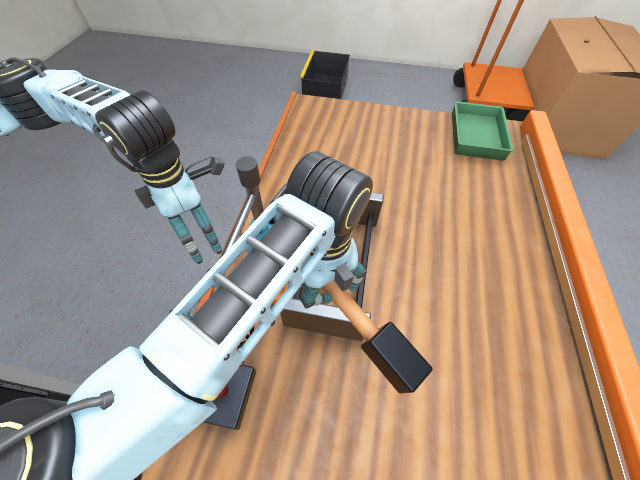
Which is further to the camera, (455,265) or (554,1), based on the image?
(554,1)

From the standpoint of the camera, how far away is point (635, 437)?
57.4cm

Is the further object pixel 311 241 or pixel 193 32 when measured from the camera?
pixel 193 32

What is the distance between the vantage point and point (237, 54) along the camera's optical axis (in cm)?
324.3

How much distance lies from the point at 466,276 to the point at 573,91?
2.062 m

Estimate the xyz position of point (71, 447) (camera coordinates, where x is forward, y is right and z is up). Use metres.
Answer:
(0.189, -0.152, -0.127)

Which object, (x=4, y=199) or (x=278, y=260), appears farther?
(x=4, y=199)

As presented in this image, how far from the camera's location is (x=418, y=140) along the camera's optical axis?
1168 millimetres

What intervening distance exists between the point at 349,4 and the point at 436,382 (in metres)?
3.307

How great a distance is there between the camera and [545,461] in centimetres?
61.4

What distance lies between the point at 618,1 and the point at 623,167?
1.387 metres

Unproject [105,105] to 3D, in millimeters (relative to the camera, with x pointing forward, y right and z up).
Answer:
(396, -276, 173)

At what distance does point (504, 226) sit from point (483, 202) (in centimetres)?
10.3

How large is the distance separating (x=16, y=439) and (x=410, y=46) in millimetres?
3664

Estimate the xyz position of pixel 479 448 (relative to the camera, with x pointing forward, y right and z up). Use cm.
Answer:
(62.5, 32.4, -42.3)

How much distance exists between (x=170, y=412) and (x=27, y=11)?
442.4 centimetres

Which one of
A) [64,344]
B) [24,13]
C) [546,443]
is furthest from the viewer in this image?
[24,13]

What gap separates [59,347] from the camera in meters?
1.547

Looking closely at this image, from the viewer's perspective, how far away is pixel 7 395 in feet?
2.309

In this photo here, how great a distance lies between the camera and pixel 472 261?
87.2 centimetres

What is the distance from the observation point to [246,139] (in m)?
2.470

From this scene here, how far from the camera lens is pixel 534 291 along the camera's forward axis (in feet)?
2.697

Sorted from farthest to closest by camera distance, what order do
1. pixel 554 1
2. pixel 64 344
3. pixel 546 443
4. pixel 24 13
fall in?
1. pixel 24 13
2. pixel 554 1
3. pixel 64 344
4. pixel 546 443
